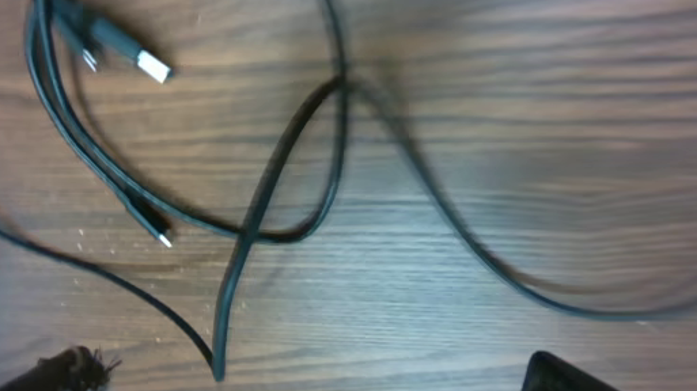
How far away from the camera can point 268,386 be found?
26.2cm

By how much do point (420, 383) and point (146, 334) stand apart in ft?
0.542

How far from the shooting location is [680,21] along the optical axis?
0.522ft

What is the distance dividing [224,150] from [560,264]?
16.0cm

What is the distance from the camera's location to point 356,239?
8.29 inches

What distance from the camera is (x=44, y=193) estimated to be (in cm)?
22.3

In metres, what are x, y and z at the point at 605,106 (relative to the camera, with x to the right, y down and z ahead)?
(0.096, -0.033, 0.173)

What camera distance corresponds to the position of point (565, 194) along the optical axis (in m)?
0.189

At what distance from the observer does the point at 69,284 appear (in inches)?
9.80

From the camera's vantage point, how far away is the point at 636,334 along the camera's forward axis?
8.38 inches

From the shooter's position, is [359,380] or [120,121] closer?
[120,121]

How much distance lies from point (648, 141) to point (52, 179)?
0.273m

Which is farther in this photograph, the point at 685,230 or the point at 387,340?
the point at 387,340

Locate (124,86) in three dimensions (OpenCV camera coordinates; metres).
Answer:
(-0.101, -0.049, 0.193)

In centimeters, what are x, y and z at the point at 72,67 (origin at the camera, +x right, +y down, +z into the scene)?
(-12.5, -5.8, 19.2)

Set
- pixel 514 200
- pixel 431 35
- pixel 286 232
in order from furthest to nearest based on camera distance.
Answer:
1. pixel 286 232
2. pixel 514 200
3. pixel 431 35

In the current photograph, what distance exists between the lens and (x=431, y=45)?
17.1 cm

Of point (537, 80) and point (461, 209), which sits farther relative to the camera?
point (461, 209)

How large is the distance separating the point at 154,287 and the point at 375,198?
138mm

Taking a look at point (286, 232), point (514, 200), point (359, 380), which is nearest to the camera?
point (514, 200)

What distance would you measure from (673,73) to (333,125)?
0.125 m

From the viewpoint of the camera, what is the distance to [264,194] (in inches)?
8.15

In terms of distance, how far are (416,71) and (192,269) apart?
15.2cm
